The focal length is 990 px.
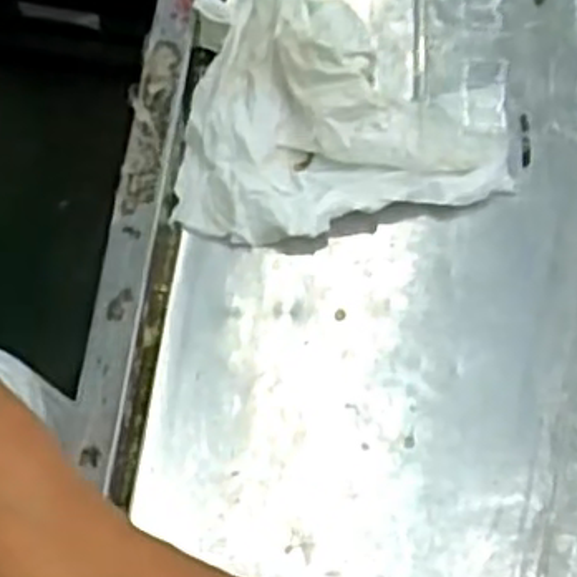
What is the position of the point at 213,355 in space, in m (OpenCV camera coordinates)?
(-0.033, 0.029, 0.428)

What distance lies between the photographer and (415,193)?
0.449 metres

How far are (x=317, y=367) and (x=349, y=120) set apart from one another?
0.363 feet

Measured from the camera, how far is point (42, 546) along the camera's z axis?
0.743 ft

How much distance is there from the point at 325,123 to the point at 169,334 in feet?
0.381

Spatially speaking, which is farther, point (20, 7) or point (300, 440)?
point (20, 7)

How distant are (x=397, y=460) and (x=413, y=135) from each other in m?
0.147

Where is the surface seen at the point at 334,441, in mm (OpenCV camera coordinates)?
(20, 67, 427)

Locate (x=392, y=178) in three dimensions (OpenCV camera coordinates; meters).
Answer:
(0.047, -0.050, 0.456)

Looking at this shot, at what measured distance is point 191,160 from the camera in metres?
0.457

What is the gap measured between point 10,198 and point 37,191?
1.38 inches

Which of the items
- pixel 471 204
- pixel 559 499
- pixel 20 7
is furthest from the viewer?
pixel 20 7

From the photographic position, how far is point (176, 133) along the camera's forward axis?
0.453 meters

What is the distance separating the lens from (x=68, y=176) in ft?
4.310

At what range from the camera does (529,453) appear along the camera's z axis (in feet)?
1.390

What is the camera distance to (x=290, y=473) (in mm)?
423

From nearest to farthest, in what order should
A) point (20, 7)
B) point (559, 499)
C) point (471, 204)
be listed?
point (559, 499) → point (471, 204) → point (20, 7)

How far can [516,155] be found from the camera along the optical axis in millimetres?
456

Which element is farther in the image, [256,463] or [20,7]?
[20,7]

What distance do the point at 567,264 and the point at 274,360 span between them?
0.141 metres

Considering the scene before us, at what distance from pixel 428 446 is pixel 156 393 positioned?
120 mm

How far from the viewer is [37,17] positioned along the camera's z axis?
50.53 inches
